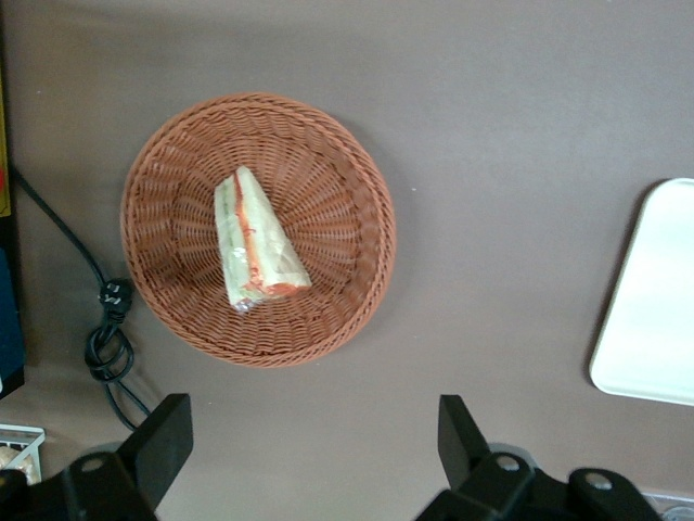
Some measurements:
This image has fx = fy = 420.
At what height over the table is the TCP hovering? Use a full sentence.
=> To bring its tips level with the table, the hand must descend 33.9 cm.
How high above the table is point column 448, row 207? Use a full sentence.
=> Point column 448, row 207 is 0.0 cm above the table.
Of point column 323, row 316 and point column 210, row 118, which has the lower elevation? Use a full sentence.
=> The one that's lower is point column 323, row 316.
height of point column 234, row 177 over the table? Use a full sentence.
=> Point column 234, row 177 is 2.9 cm above the table.
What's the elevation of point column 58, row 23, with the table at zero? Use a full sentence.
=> Point column 58, row 23 is 0.0 cm above the table.
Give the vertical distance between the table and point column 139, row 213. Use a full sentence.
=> Point column 139, row 213 is 4.4 cm above the table.
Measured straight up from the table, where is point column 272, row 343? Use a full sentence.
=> Point column 272, row 343 is 3.6 cm above the table.
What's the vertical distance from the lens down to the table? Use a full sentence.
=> The camera is 48.1 cm above the table.
